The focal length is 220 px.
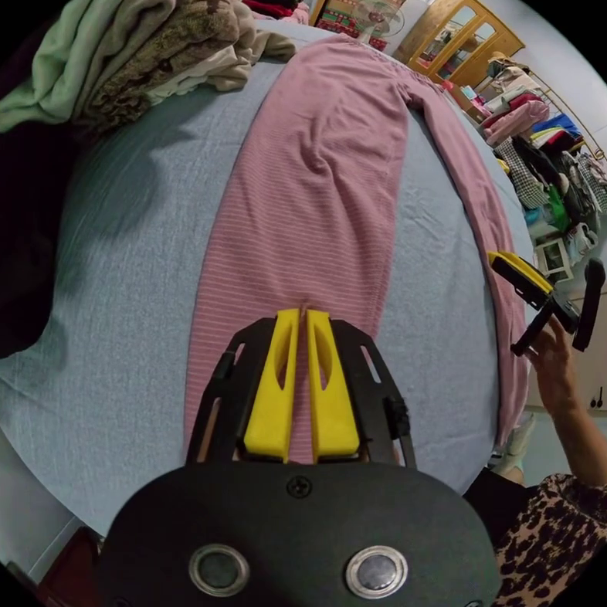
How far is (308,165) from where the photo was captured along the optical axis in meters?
0.22

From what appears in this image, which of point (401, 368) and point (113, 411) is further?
point (401, 368)

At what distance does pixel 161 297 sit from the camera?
158 mm

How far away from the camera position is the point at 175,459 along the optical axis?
0.14 metres

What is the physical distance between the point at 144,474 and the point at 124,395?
0.249 feet

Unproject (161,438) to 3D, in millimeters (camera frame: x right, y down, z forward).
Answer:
(-119, 111, 136)

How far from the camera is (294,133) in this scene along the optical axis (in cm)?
22.1

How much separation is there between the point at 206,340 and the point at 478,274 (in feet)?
1.26

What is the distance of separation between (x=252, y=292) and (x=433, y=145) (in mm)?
457

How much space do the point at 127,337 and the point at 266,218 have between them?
0.531ft

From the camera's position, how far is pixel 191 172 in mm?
183

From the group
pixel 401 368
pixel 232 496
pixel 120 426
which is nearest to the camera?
pixel 232 496

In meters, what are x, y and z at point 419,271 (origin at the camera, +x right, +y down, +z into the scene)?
(0.139, -0.040, 0.240)

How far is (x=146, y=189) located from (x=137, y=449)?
24.4cm

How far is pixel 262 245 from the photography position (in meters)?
0.19

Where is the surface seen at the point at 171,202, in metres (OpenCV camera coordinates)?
(-0.124, -0.098, 0.173)

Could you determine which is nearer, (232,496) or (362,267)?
(232,496)

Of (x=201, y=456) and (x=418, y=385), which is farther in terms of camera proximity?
(x=418, y=385)

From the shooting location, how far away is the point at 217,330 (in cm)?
16.5

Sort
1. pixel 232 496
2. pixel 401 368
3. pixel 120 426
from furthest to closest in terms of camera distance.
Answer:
pixel 401 368
pixel 120 426
pixel 232 496

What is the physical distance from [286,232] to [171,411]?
0.18 metres

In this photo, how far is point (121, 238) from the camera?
0.15 metres

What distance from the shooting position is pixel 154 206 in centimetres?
16.8
